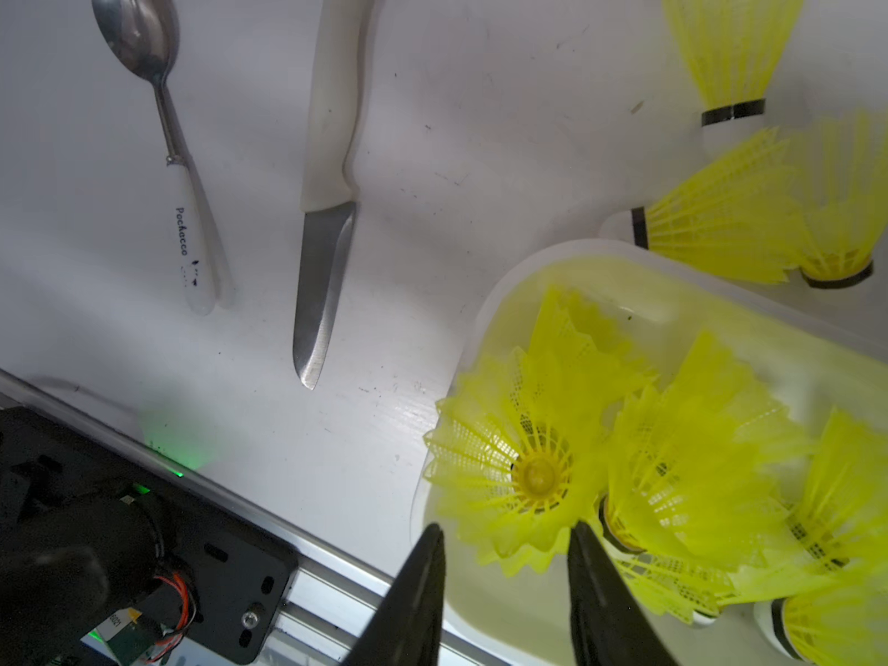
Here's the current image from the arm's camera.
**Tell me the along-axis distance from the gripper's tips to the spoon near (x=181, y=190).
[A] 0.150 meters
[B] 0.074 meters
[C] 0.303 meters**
A

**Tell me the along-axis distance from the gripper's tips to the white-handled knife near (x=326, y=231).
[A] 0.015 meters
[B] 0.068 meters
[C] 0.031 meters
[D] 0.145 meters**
D

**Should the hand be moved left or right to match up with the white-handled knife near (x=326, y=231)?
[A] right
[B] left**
B

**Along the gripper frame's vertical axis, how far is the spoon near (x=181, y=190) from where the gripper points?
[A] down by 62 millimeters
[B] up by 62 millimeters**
B

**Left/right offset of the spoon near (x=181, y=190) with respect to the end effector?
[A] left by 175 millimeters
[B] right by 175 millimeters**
A

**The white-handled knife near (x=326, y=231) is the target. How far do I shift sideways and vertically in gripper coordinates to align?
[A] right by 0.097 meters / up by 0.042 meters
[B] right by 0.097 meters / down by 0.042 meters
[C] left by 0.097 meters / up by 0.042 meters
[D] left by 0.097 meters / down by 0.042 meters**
C

